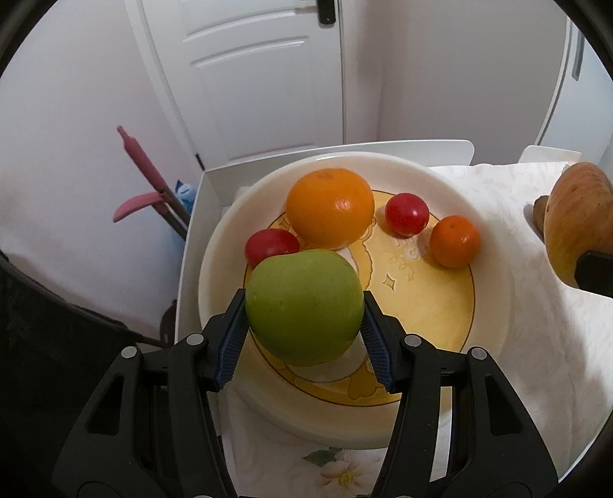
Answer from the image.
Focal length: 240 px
Depth of the plate at (x=487, y=268) from the viewer? In inches, please.
=> 5.0in
Could you estimate how far the green apple at (x=303, y=307) is from the camera? In inches, please.
=> 3.4in
Relative to the camera, is the spot at pixel (x=357, y=423) nearer than the spot at pixel (x=168, y=65)? True or false?
=> true
How much farther than the spot at pixel (x=376, y=320) is the spot at pixel (x=305, y=227) from the camera? In inches, please.
=> 2.0in
Is the separation between the spot at pixel (x=294, y=168) and the camera under 10in? True or false?
=> true
What's the spatial distance between the plate at (x=487, y=268) and the green apple at (x=303, y=307)? In inches, please.
=> 5.3in
Tell me how far into the scene the spot at pixel (x=280, y=31) sits, measured from the camera. In inches, please.
=> 25.6in
what is distance of the spot at pixel (x=297, y=140) to the camera
In inches, please.
=> 43.1in
